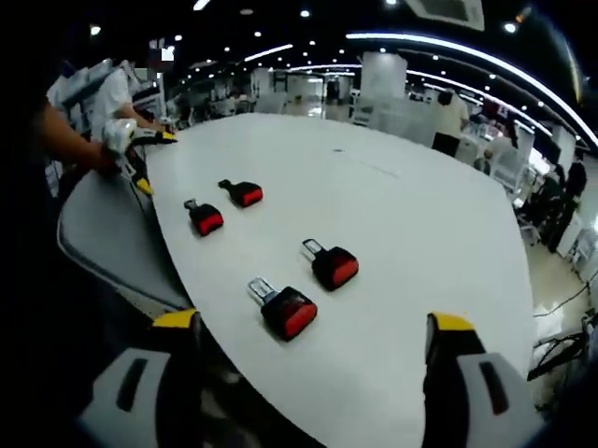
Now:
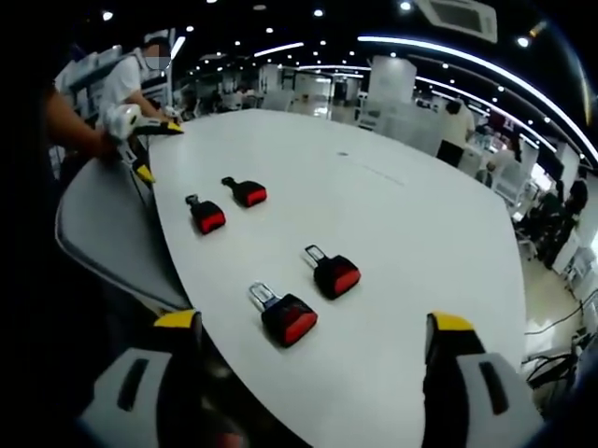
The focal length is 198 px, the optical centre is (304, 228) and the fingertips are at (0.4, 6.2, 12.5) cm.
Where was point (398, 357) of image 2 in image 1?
[399, 348]
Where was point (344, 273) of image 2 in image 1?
[342, 263]
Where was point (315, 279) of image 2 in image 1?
[313, 272]
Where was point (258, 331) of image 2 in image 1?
[258, 326]
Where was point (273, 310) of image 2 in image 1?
[273, 303]
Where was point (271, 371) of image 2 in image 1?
[273, 364]
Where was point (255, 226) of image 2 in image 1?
[252, 225]
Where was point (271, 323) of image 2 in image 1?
[271, 317]
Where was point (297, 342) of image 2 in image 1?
[298, 334]
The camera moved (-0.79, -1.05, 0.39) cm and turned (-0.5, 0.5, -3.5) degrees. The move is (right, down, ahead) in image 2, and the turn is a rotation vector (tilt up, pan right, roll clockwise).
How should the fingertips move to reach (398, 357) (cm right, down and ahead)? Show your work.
In image 1: (399, 348)
Lens distortion: too large to triangulate
Estimated depth: about 18.0 cm
Right of the camera: about 11.2 cm
Down from the camera: about 15.3 cm
Offset = (right, down, depth) - fingertips = (11.2, 15.3, 18.0) - (0.4, 6.2, 12.5) = (10.8, 9.1, 5.5) cm
Between the fingers? no
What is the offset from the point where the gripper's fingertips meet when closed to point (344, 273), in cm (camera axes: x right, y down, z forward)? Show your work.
In image 1: (342, 263)
Lens distortion: too large to triangulate
Estimated depth: about 24.3 cm
Right of the camera = (x - centre x) * depth / focal length = (344 - 304) * 24.3 / 198 = 4.9 cm
Down from the camera = (y - centre y) * depth / focal length = (273 - 228) * 24.3 / 198 = 5.5 cm
Offset = (right, down, depth) - fingertips = (4.9, 5.5, 24.3) - (0.4, 6.2, 12.5) = (4.5, -0.7, 11.8) cm
Between the fingers? no
